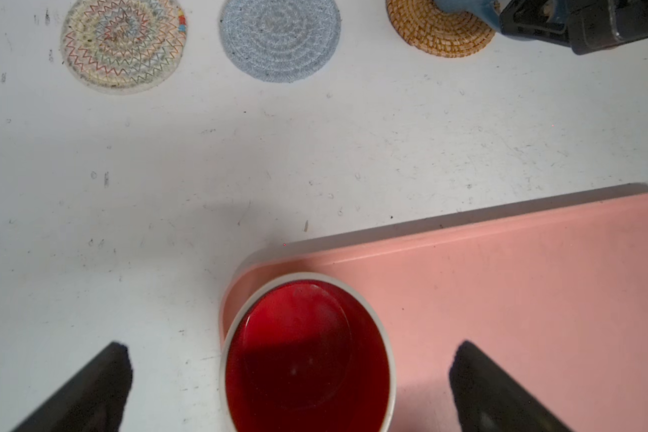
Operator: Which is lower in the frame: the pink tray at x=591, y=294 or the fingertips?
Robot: The fingertips
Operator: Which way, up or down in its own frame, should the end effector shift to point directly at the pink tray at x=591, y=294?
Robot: Down
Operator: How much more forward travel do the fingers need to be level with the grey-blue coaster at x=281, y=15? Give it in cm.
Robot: 26.4 cm
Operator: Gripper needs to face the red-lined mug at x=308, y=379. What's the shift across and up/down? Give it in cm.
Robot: Right 1.4 cm, down 13.2 cm
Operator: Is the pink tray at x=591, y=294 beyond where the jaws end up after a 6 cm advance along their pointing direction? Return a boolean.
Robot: True
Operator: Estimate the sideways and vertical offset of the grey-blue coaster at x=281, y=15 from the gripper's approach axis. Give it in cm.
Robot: Left 0.5 cm, up 6.5 cm
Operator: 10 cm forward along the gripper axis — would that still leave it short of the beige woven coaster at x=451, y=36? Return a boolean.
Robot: True
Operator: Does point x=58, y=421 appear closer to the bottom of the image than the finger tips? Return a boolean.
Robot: True
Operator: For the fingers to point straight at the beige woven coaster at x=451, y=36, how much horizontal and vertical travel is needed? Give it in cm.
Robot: Right 14.9 cm, up 4.8 cm
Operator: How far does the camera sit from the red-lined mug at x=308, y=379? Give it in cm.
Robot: 22.4 cm
